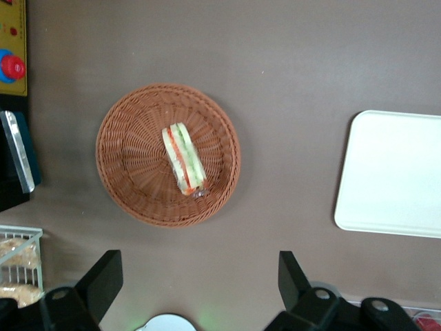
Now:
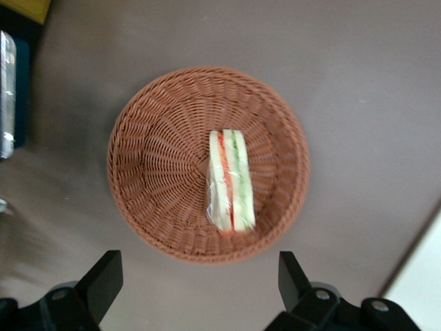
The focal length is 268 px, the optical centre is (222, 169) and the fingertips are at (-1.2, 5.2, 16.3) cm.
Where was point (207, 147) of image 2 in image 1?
[163, 142]
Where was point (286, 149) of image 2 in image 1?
[218, 125]
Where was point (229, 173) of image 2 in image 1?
[180, 153]
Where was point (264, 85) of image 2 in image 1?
[184, 86]
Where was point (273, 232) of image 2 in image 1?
[228, 186]
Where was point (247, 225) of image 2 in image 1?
[198, 182]
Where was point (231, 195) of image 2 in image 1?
[184, 166]
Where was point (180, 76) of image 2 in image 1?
[127, 99]
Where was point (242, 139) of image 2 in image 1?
[185, 127]
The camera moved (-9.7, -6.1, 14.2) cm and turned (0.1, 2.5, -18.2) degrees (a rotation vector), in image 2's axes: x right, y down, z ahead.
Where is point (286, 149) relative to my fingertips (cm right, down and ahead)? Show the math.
In image 1: (218, 125)
Lens distortion: small
Corrected for the turn = (218, 125) rotated by (-0.1, -2.5, 18.2) degrees = (220, 125)
Parallax in x = 220 − 286 = -66 px
Pixels from centre = 220 − 222 = -2 px
Depth = (focal length × move right − pixels from centre × move ahead) ÷ parallax = (268 × (-9.7) − (-2) × 14.2) ÷ (-66) = (-2599.6 − (-28.4)) ÷ (-66) = -2571.2 ÷ (-66) = 39.0 cm
Right of the camera = (x − centre x) × depth ÷ focal length = (286 − 222) × 39.0 ÷ 268 = 9.3 cm
Down from the camera = (y − centre y) × depth ÷ focal length = (149 − 169) × 39.0 ÷ 268 = -2.9 cm
Offset = (right, down, depth) − fingertips = (9.3, -2.9, 39.0) − (-1.2, 5.2, 16.3) = (10.5, -8.1, 22.7) cm
Between the fingers? no
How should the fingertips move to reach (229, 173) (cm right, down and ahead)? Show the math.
In image 1: (180, 153)
Lens distortion: small
Corrected for the turn = (180, 153) rotated by (-0.1, -2.5, 18.2) degrees = (175, 139)
Parallax in x = 175 − 229 = -54 px
Pixels from centre = 175 − 222 = -47 px
Depth = (focal length × move right − pixels from centre × move ahead) ÷ parallax = (268 × (-9.7) − (-47) × 14.2) ÷ (-54) = (-2599.6 − (-667.4)) ÷ (-54) = -1932.2 ÷ (-54) = 35.8 cm
Right of the camera = (x − centre x) × depth ÷ focal length = (229 − 222) × 35.8 ÷ 268 = 0.9 cm
Down from the camera = (y − centre y) × depth ÷ focal length = (173 − 169) × 35.8 ÷ 268 = 0.5 cm
Offset = (right, down, depth) − fingertips = (0.9, 0.5, 35.8) − (-1.2, 5.2, 16.3) = (2.1, -4.7, 19.5) cm
Between the fingers? no
